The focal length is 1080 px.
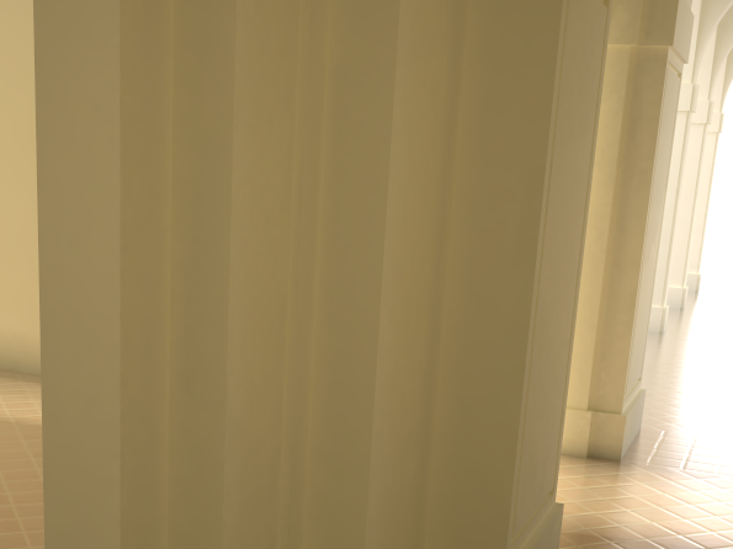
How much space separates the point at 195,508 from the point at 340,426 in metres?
0.86

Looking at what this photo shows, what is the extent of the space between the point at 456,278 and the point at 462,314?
185mm

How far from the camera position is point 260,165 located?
4289mm

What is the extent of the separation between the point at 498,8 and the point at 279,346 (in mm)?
2047

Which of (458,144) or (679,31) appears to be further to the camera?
(679,31)

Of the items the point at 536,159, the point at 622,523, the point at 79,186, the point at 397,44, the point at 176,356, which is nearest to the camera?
the point at 79,186

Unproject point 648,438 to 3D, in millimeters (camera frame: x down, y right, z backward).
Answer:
(1634, 2820, -10744)

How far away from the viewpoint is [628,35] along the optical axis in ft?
31.2

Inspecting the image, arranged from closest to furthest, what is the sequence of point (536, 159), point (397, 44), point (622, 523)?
point (397, 44) < point (536, 159) < point (622, 523)

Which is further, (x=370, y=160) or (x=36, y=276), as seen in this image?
(x=36, y=276)

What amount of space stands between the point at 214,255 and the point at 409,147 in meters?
1.17

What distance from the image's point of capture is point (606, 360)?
32.3 ft

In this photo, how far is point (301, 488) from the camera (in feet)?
15.9

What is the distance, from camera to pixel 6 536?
271 inches

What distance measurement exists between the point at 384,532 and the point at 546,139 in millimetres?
2050

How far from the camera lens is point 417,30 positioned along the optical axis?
15.8ft

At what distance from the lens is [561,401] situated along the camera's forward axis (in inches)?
263

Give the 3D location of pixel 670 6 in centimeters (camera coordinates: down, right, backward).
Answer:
(-216, 250, -948)

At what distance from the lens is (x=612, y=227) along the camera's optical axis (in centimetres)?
978

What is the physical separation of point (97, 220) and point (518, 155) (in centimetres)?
236

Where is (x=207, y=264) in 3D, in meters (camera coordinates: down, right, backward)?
(-0.04, -0.60, -4.14)

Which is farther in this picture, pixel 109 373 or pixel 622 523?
pixel 622 523

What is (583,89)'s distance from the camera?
612 centimetres
